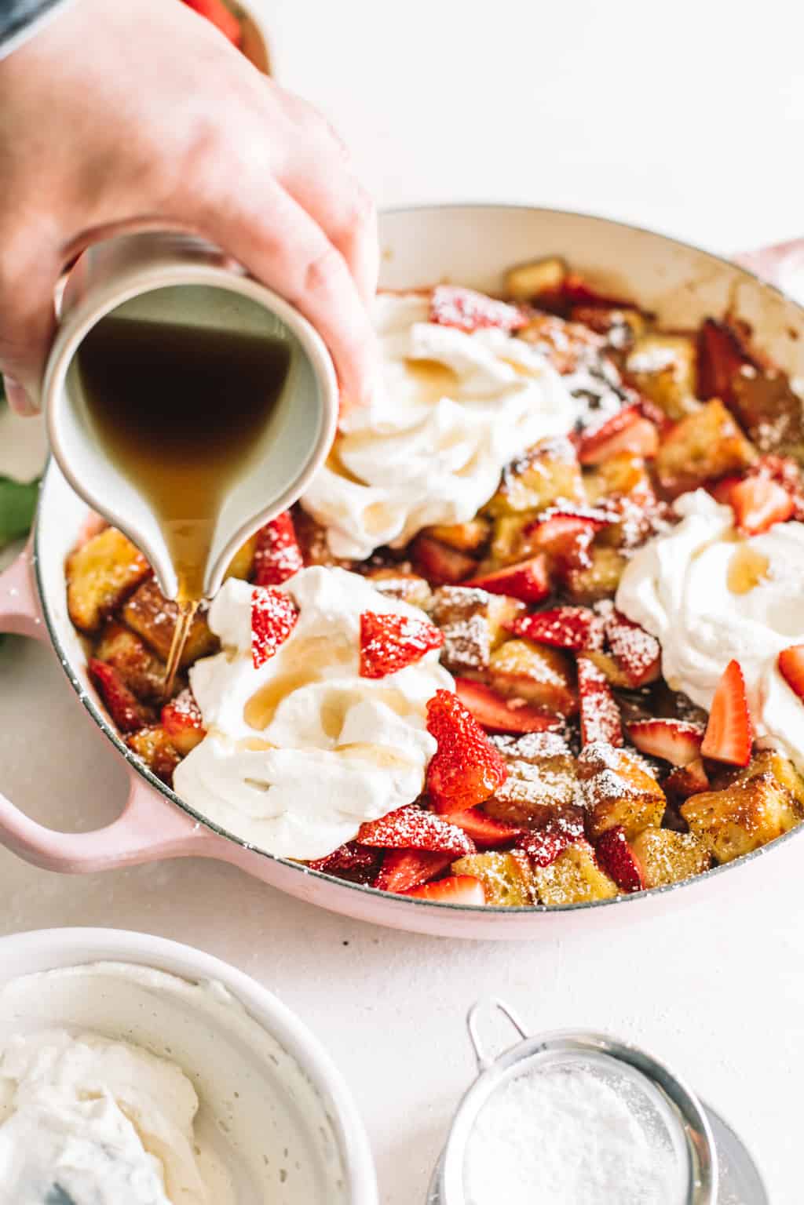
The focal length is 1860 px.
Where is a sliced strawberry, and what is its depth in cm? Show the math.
Pixel: (459, 757)
Endpoints: (446, 690), (470, 806)
Size in the image = sqrt((470 - 446)^2 + (806 - 690)^2) = 118 px
Physical size: about 3.7 cm
Depth = focal length * physical size / size in the image = 1860 * 3.7 / 118 = 58.3 cm
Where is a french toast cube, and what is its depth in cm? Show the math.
Pixel: (101, 577)
Endpoints: (76, 627), (124, 536)
Size in the image = sqrt((124 - 76)^2 + (627 - 536)^2) = 103 px
Physical size: about 3.5 cm
Depth = focal length * physical size / size in the image = 1860 * 3.5 / 103 = 63.2 cm
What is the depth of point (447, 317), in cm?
70.4
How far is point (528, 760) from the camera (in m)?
0.603
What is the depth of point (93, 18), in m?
0.445
